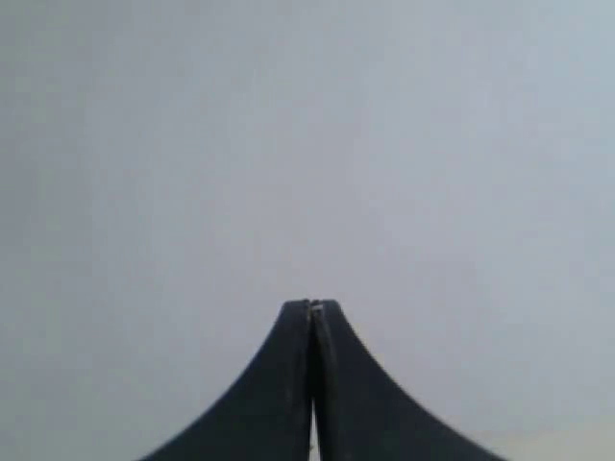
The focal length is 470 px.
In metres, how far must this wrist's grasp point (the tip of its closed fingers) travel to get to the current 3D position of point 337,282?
0.386

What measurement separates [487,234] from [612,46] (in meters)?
0.216

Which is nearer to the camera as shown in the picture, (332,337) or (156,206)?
(332,337)

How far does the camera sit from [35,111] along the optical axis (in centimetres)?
43.7

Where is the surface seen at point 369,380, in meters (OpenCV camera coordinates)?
(0.011, 0.029, 0.080)

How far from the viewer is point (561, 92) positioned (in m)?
0.470

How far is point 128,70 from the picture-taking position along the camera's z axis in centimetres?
43.3

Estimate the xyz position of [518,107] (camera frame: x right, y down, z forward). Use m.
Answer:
(0.210, -0.101, 0.471)

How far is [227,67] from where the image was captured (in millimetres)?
439

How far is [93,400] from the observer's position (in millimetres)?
513

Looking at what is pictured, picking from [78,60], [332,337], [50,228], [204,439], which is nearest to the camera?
[204,439]

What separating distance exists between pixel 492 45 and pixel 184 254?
363 mm

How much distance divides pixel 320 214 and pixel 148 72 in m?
0.211

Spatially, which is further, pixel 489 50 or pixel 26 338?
pixel 26 338

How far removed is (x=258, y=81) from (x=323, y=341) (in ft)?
1.256

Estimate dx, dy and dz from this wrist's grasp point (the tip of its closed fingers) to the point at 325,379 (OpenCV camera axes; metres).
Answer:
(0.002, -0.002, -0.037)

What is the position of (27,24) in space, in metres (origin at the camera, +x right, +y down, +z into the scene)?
(-0.243, -0.161, 0.418)

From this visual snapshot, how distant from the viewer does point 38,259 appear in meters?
0.472

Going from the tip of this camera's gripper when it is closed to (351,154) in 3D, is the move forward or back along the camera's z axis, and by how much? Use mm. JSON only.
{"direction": "forward", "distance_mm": 349}

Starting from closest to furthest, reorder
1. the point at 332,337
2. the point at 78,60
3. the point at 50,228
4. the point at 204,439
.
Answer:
the point at 204,439
the point at 332,337
the point at 78,60
the point at 50,228

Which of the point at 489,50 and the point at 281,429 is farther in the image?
the point at 489,50

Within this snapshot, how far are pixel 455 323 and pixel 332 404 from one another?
486mm

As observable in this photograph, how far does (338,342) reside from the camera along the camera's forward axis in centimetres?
9.3

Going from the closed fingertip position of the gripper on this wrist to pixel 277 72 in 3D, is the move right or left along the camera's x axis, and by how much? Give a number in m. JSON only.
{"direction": "left", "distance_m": 0.028}

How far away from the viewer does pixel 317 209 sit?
48.0 cm

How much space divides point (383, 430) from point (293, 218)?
417 mm

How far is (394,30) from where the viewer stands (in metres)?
0.443
